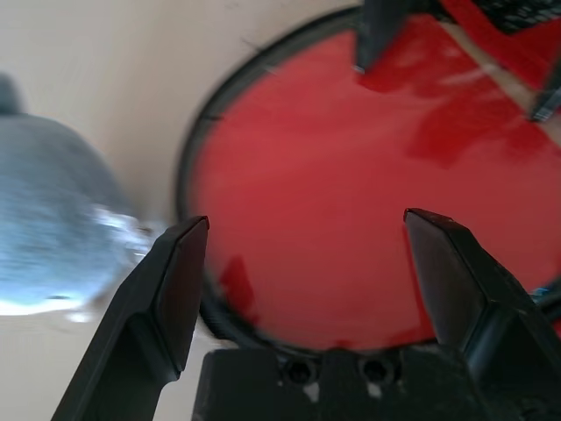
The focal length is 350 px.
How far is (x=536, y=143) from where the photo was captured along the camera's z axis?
0.144 metres

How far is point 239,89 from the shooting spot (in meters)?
0.194

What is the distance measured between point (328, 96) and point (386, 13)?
4.9cm

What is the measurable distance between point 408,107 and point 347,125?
0.099ft

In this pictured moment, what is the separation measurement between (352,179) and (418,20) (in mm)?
96

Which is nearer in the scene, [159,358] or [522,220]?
[159,358]

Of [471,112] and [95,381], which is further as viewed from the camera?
[471,112]

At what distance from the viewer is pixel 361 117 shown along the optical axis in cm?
17.1

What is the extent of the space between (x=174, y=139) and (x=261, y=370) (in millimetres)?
169

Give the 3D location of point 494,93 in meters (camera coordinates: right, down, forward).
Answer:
(0.098, -0.055, 0.158)

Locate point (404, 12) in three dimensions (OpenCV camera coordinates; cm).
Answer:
(6.2, -10.1, 17.3)

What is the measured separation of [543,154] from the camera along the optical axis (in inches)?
5.54

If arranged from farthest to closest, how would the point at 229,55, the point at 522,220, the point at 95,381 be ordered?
1. the point at 229,55
2. the point at 522,220
3. the point at 95,381

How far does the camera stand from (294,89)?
18.6cm

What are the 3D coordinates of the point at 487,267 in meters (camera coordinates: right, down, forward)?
(0.049, 0.013, 0.082)

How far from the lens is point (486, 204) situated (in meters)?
0.140

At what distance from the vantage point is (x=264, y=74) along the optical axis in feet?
0.635

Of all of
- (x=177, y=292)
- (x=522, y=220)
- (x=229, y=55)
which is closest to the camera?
(x=177, y=292)

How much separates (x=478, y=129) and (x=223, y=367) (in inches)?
5.85

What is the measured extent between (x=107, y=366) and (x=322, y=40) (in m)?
0.183

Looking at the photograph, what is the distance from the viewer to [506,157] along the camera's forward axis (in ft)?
0.476

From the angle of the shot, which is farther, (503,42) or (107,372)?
(503,42)

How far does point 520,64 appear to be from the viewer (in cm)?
16.1
